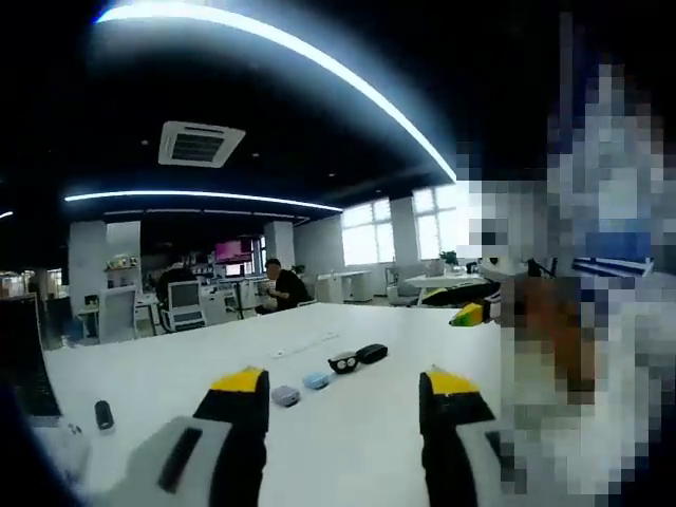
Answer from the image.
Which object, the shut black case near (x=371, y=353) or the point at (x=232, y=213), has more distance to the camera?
The point at (x=232, y=213)
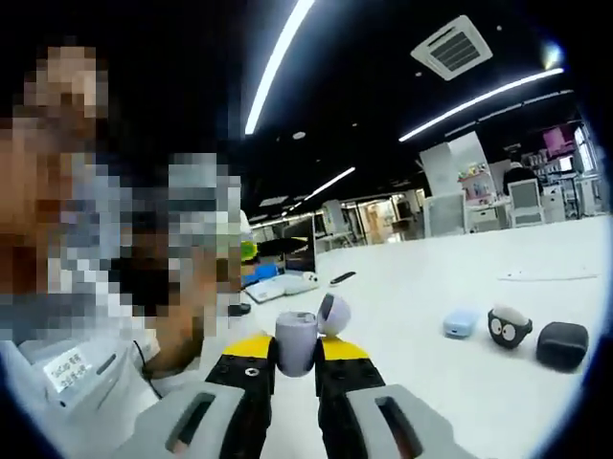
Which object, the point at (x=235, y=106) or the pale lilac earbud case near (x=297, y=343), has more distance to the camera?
The point at (x=235, y=106)
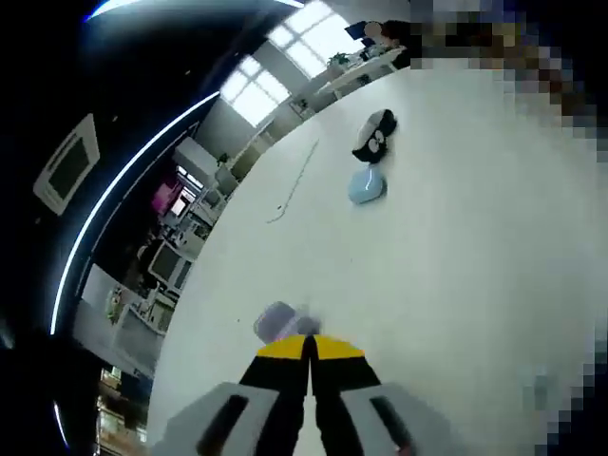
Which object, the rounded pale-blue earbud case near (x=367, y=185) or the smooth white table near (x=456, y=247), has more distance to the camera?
The rounded pale-blue earbud case
